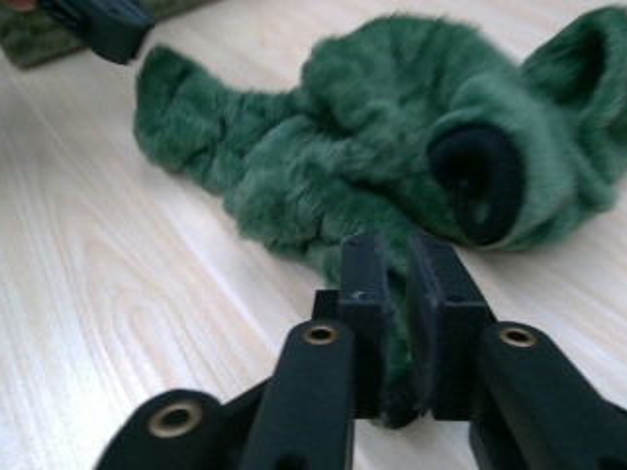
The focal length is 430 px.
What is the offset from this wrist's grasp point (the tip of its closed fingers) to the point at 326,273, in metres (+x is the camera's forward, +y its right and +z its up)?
(0.074, -0.013, -0.008)

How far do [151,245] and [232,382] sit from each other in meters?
0.085

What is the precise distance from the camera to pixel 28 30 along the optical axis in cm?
31.5

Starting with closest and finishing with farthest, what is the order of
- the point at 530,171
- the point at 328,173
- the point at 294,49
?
the point at 530,171, the point at 328,173, the point at 294,49

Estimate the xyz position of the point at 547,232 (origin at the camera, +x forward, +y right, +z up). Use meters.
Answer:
(0.167, 0.097, 0.001)

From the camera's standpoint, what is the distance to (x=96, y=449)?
0.538 ft

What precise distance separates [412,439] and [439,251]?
0.309 ft

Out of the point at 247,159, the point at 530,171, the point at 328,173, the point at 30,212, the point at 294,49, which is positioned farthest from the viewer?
the point at 294,49

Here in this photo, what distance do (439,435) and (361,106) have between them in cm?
13.3

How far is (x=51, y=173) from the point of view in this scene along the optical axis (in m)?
0.260

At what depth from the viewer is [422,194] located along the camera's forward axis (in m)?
0.178

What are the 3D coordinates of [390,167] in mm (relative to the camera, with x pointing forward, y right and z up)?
(175, 32, 28)

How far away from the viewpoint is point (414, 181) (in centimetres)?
17.8

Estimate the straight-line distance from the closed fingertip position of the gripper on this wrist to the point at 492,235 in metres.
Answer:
0.071

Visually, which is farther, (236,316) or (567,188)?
(236,316)

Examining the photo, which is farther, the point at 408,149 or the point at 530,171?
the point at 408,149

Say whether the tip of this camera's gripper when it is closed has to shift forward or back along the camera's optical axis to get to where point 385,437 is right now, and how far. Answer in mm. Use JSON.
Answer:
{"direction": "forward", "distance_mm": 41}

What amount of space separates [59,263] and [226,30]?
0.221 m

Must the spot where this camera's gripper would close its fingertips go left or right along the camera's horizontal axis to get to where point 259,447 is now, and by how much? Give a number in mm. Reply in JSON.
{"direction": "left", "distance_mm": 25}

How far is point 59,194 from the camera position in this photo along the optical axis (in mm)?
248

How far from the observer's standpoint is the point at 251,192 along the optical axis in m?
0.181

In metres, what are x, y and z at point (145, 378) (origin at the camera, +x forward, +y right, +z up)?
(0.177, -0.067, -0.058)

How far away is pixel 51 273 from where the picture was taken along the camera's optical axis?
0.216 metres

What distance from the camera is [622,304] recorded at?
169 mm

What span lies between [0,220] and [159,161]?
0.297 ft

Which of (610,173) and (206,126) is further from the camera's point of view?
(206,126)

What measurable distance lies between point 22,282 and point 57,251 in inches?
0.80
